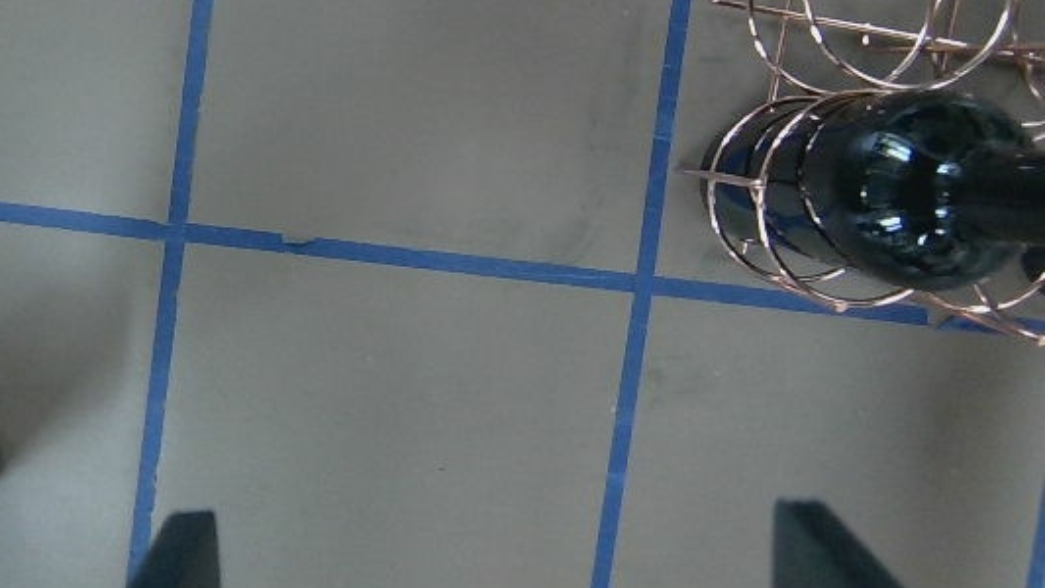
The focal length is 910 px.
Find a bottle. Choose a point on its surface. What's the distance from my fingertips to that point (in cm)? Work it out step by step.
Where the fingertips would meet: pixel (488, 518), depth ≈ 16.0 cm
Bottle: pixel (912, 189), depth ≈ 30.3 cm
Ahead = object depth - fingertip depth = 30.3 - 16.0 = 14.3 cm
Right of the fingertips ≈ 15.2 cm
Down from the fingertips ≈ -5.8 cm
Straight-line distance = √(ahead² + right² + down²) = √(14.3² + 15.2² + (-5.8)²) = 21.7 cm
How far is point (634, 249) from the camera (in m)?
0.477
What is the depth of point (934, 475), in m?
0.489
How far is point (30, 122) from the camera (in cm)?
46.6
